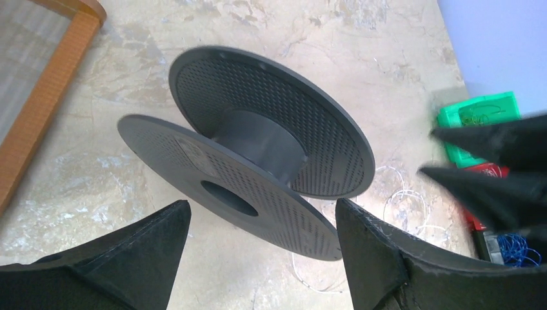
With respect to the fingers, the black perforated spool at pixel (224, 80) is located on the left.
